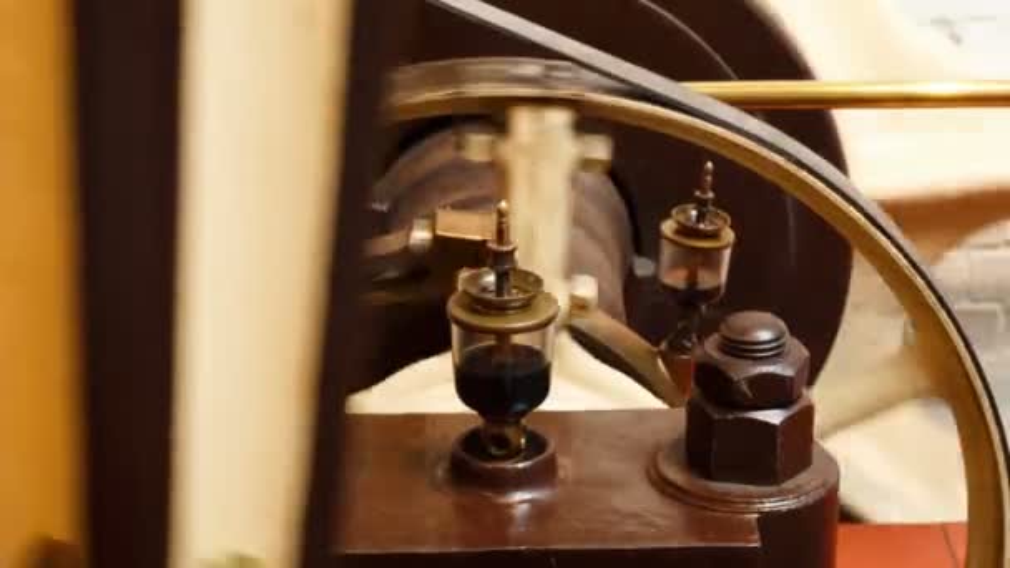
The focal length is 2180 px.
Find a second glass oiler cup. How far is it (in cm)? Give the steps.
Pixel: (500, 346)
Edges: (504, 203), (504, 459)
Span in the image = 459 - 203 = 256 px
Actual span ≈ 11.5 cm
Depth = focal length × actual span / span in the image = 2180 × 11.5 / 256 = 97.9 cm
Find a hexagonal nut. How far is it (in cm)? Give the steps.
Pixel: (750, 442)
Edges: (686, 440), (813, 444)
Span in the image = √((813 - 686)² + (444 - 440)²) = 127 px
Actual span ≈ 5.8 cm
Depth = focal length × actual span / span in the image = 2180 × 5.8 / 127 = 99.6 cm
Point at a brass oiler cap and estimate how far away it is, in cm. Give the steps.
Pixel: (505, 306)
Edges: (449, 303), (557, 304)
Span in the image = √((557 - 449)² + (304 - 303)²) = 108 px
Actual span ≈ 4.8 cm
Depth = focal length × actual span / span in the image = 2180 × 4.8 / 108 = 96.9 cm
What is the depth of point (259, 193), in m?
0.554
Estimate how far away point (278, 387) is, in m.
0.563
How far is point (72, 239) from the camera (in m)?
0.554
